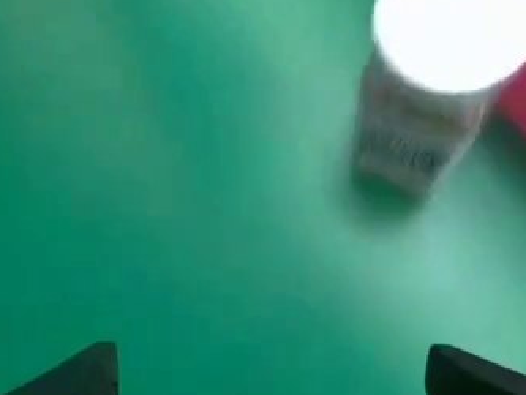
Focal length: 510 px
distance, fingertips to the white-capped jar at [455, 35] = 10 cm
